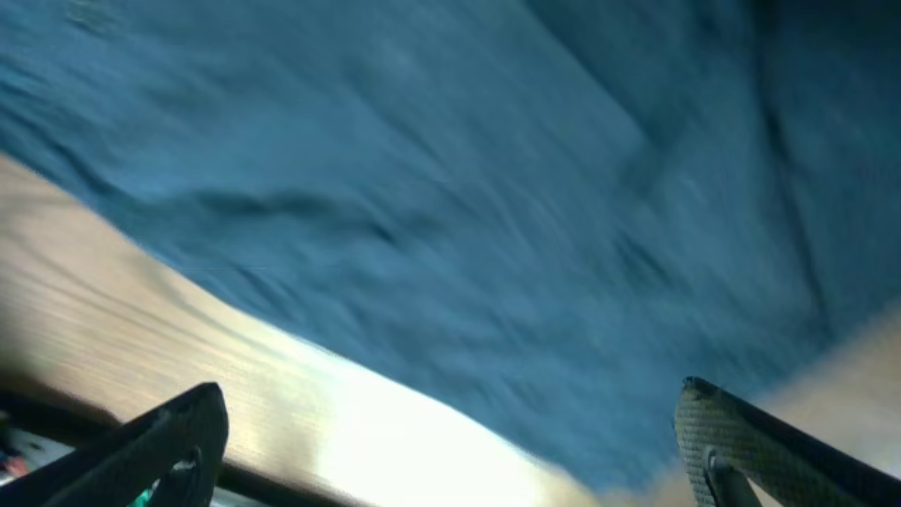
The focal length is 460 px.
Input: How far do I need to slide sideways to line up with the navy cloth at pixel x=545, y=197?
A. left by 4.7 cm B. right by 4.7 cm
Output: B
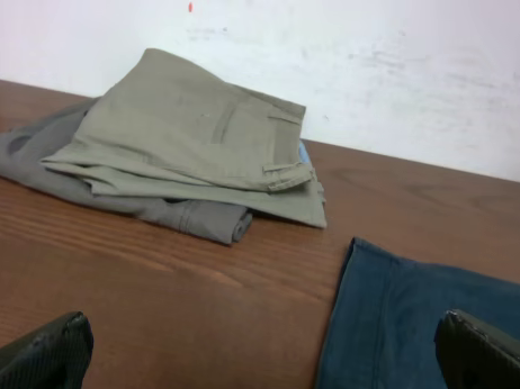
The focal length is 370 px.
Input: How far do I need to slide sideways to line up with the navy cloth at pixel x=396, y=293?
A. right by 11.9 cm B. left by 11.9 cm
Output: A
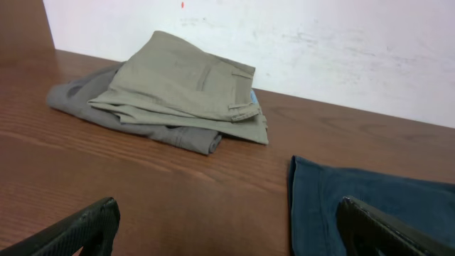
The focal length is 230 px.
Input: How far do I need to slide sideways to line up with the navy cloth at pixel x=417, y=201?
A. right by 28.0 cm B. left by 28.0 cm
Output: A
